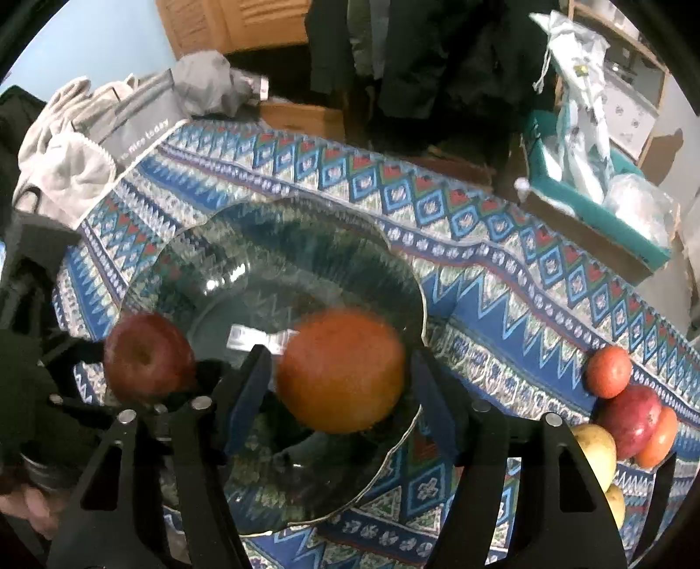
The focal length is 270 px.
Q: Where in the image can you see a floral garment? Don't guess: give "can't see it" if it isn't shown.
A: can't see it
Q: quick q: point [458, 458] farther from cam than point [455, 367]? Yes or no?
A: no
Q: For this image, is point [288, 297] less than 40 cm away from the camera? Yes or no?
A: yes
